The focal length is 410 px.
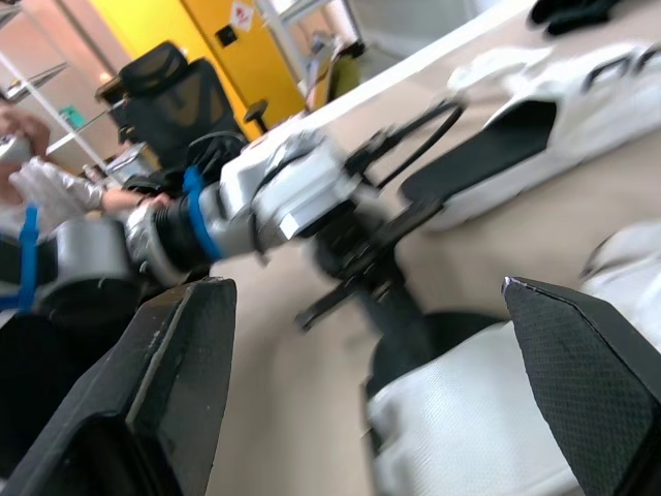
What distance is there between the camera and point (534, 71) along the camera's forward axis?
0.34 m

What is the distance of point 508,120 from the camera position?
0.35 meters

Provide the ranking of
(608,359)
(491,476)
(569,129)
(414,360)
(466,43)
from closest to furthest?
(608,359) < (491,476) < (414,360) < (569,129) < (466,43)

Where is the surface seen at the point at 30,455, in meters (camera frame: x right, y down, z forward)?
(-0.040, 0.027, 0.053)

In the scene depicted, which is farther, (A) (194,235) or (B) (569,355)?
(A) (194,235)

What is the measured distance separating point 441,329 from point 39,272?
0.937 ft

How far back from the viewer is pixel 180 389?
6.2 centimetres

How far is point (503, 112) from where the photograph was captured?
0.35 metres

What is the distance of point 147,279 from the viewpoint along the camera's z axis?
33.1cm

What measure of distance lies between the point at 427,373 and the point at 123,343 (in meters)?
0.17

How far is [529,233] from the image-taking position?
26.7 centimetres

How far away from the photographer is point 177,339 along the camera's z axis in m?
0.07

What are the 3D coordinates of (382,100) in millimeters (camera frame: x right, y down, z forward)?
(77, -238, 647)

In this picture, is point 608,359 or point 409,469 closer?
point 608,359

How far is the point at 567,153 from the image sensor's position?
29.6cm

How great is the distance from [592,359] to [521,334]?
28mm

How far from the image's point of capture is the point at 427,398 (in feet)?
0.65

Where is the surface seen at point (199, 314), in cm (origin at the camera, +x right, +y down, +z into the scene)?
(-2.4, 1.2, 7.4)

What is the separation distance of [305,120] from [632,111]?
59.2cm

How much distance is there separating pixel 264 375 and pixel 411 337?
0.12m

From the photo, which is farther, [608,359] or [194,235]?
[194,235]

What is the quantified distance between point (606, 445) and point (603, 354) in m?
0.01

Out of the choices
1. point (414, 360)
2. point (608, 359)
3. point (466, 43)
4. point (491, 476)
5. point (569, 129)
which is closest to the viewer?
point (608, 359)
